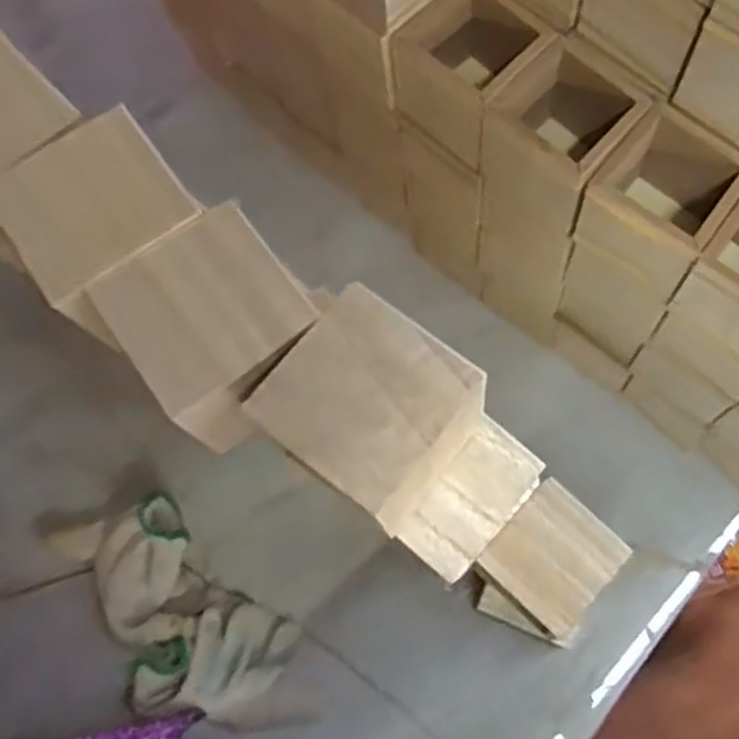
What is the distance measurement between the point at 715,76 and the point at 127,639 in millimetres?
714

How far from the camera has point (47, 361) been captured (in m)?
0.954

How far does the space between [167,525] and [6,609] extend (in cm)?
16.7

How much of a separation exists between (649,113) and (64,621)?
717mm

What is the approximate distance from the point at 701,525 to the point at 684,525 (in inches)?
0.67

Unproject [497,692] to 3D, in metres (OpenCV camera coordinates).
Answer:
(0.127, 0.310, 0.809)

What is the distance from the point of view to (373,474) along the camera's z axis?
406mm

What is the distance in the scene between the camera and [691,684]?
4.202 feet

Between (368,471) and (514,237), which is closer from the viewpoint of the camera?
(368,471)

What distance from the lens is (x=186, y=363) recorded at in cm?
43.9

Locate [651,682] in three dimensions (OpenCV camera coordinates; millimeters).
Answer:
(463, 510, 1328)

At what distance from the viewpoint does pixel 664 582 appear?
0.812 m

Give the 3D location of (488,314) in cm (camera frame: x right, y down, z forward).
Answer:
(13.6, -6.2, 90.7)

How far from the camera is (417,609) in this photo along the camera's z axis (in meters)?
0.839

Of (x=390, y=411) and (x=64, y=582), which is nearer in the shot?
(x=390, y=411)

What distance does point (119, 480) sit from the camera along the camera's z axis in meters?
0.903

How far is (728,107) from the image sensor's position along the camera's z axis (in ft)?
1.720

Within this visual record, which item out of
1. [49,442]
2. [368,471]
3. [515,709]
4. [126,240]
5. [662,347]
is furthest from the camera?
[49,442]

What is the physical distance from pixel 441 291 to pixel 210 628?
41.8 centimetres

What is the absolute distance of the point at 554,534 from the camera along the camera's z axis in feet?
2.160

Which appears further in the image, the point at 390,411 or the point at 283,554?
the point at 283,554

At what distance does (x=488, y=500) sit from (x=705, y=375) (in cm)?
28.1

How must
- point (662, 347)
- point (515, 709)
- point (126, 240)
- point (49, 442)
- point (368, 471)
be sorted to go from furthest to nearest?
point (49, 442) > point (515, 709) > point (662, 347) > point (126, 240) > point (368, 471)
